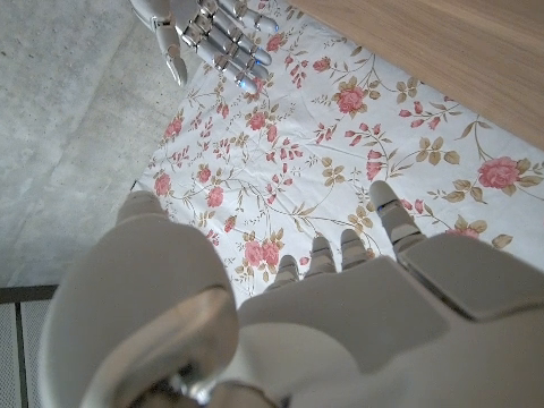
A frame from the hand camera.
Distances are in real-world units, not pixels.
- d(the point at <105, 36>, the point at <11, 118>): 36.5 centimeters
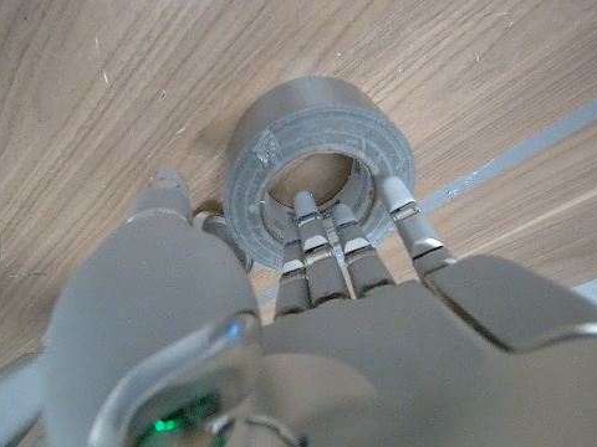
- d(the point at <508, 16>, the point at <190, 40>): 19.9 centimeters
